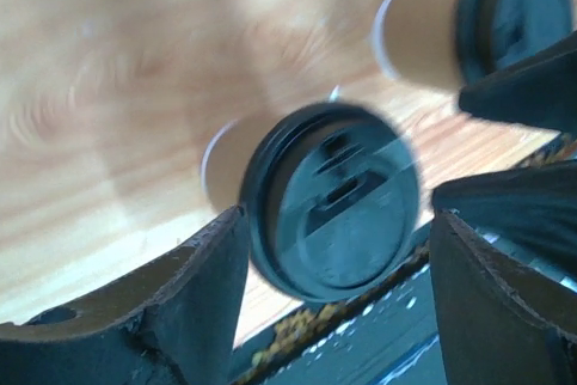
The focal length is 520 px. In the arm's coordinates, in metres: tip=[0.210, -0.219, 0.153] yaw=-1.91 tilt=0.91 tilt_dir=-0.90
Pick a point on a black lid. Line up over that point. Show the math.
Black lid: at (329, 194)
Going straight down, the gripper lands at: (246, 179)
Gap right in the image ≈ 0.030 m
Gap up in the image ≈ -0.007 m
Image right, in the arm's axes = (cos(yaw), sin(yaw)) = (cos(-1.91), sin(-1.91)) = (-0.333, -0.943)
Image up, in the arm's axes = (-sin(yaw), cos(yaw)) = (0.943, -0.333)
Move = gap right · image right + gap up · image up = 0.030 · (-0.333, -0.943) + (-0.007) · (0.943, -0.333) = (-0.017, -0.026) m
Target = tip + move = (0.210, -0.219) + (-0.017, -0.026) = (0.193, -0.245) m
Length of the move = √((-0.017)² + (-0.026)²) = 0.031 m
Lined up already (within 0.02 m)? 0.031 ≥ 0.02, so no
